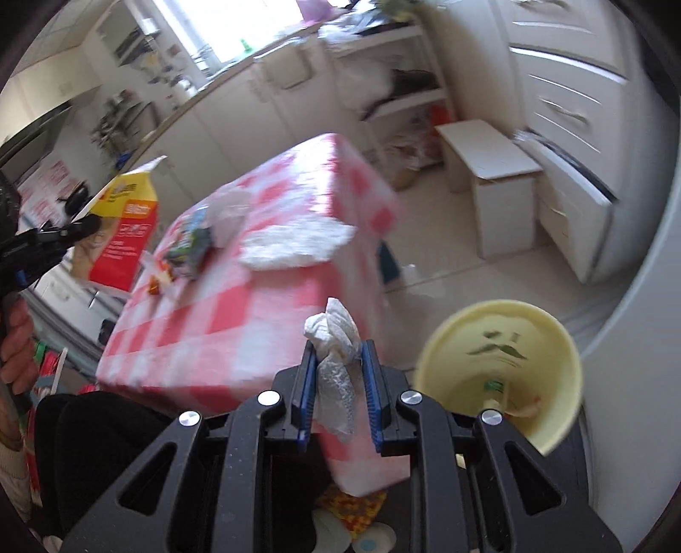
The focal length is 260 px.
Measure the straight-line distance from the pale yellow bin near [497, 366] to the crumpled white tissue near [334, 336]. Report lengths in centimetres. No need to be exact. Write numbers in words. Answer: forty-three centimetres
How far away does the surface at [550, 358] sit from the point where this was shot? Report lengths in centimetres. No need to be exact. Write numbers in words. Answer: twenty-seven centimetres
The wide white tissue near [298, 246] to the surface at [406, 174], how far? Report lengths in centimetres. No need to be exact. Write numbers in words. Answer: eighty-seven centimetres
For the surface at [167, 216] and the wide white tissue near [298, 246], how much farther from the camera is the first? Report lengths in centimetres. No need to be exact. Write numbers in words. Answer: one hundred sixteen centimetres
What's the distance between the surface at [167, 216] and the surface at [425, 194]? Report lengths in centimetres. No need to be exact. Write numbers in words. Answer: one hundred fifty-two centimetres
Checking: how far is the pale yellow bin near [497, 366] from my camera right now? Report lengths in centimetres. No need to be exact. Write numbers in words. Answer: forty centimetres
